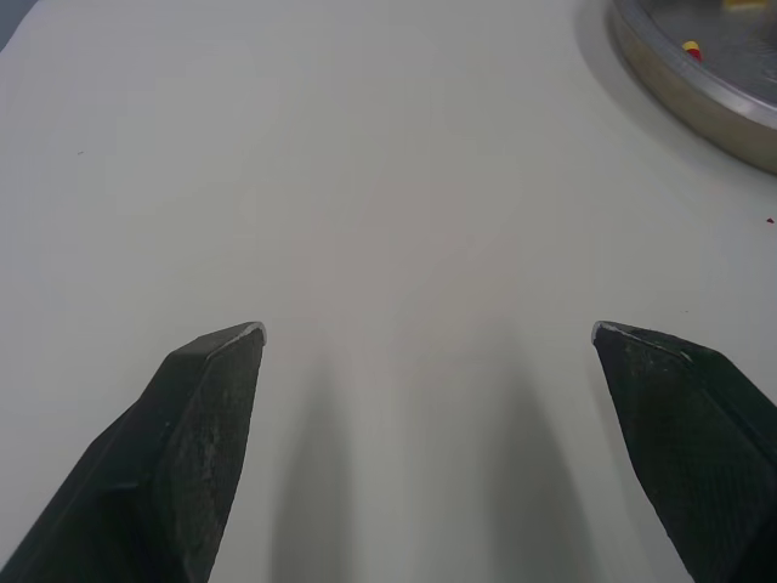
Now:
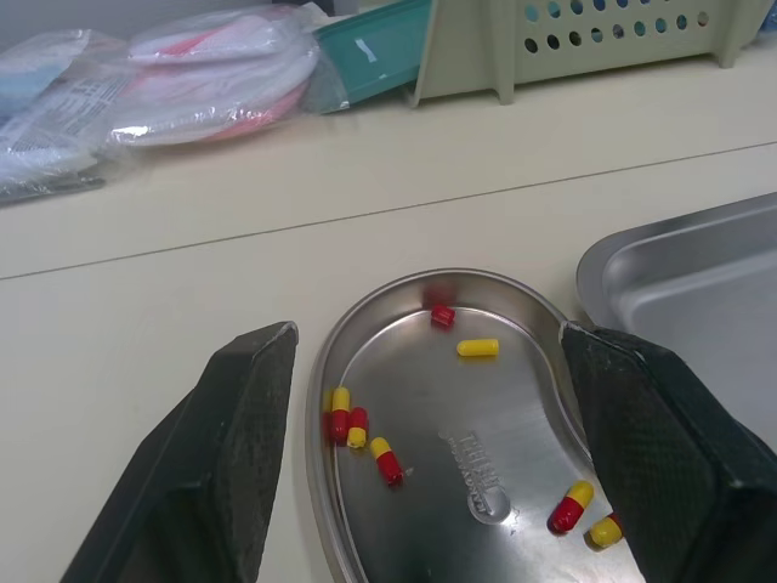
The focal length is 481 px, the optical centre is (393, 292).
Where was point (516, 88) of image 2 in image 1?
out of view
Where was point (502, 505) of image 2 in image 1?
out of view
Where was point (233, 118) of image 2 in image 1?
out of view
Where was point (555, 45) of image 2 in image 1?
out of view
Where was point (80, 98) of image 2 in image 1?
out of view
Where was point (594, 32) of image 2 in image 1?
out of view
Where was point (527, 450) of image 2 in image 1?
out of view
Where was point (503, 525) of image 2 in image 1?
out of view
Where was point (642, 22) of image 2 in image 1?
out of view
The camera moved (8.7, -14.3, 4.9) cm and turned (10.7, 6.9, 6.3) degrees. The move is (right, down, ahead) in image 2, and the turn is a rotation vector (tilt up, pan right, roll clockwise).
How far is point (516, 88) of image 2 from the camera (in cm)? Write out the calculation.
In image 1: out of view, so can't triangulate
Estimated depth ~ 42.7 cm
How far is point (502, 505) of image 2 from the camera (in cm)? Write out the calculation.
In image 1: out of view, so can't triangulate
Estimated depth ~ 17.3 cm
